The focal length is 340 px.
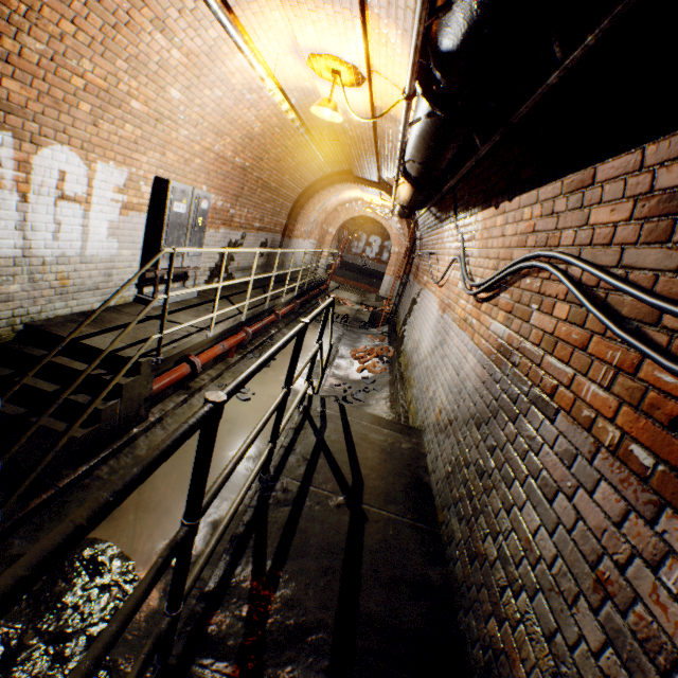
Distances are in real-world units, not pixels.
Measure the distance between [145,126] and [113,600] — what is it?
4.99m

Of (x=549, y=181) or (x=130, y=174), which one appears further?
(x=130, y=174)

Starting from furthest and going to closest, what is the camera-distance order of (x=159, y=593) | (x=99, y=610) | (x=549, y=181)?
(x=159, y=593)
(x=99, y=610)
(x=549, y=181)

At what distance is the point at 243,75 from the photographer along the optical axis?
461cm

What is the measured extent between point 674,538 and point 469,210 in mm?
3712

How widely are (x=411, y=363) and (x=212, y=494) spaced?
491 cm

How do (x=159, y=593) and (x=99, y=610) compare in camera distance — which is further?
(x=159, y=593)

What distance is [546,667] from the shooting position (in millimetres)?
1241

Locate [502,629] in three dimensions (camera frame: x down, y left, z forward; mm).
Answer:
(1317, -741, 1535)

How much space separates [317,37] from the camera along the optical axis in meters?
3.65

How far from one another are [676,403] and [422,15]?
1427 millimetres

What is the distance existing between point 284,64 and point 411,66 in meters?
4.23

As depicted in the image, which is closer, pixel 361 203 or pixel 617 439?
pixel 617 439

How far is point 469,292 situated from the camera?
3215 millimetres

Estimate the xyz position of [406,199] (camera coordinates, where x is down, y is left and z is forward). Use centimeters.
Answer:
(-202, -98, 493)

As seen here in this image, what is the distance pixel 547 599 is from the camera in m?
1.33

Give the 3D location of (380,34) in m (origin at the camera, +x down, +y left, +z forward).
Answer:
(-3.07, -0.42, 3.41)

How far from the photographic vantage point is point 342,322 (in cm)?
1212

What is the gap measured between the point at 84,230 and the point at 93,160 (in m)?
0.81

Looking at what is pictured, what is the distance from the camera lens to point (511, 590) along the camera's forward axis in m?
1.56

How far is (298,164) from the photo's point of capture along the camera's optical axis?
28.8 feet

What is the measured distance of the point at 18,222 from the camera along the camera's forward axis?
336 centimetres

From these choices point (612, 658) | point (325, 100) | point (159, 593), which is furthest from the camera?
point (325, 100)
